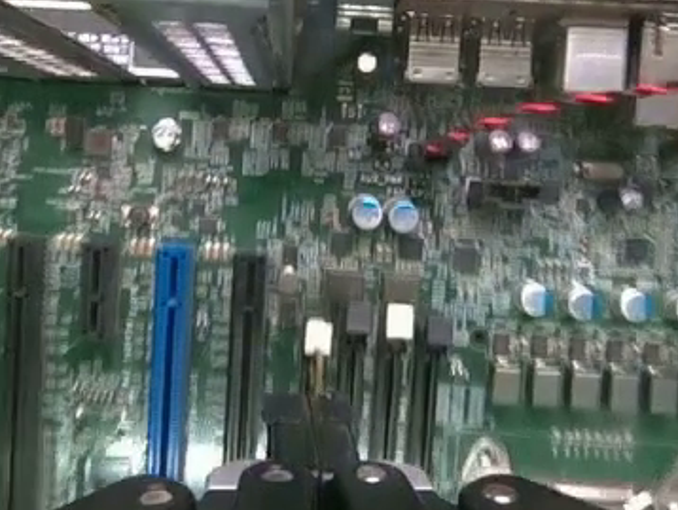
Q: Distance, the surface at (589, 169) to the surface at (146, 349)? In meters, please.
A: Roughly 0.130 m.
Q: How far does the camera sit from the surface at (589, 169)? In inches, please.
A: Roughly 8.1 in.
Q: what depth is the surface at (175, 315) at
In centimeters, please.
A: Roughly 19.7 cm.
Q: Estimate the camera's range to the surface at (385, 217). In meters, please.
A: Roughly 0.206 m.
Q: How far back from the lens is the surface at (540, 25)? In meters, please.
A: Roughly 0.183 m.
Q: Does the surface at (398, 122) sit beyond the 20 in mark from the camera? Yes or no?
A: No.
